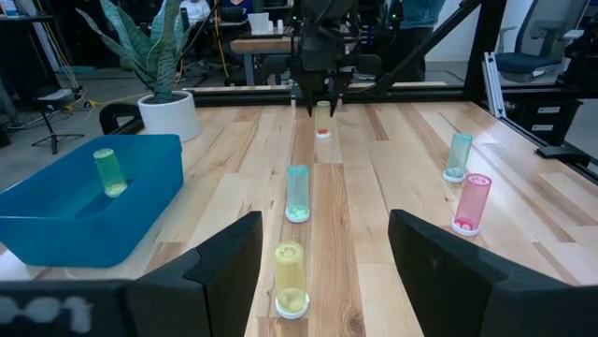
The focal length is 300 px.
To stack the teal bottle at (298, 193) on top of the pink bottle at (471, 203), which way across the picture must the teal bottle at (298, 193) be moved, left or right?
right

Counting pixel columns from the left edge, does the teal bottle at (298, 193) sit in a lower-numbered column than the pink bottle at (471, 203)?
yes

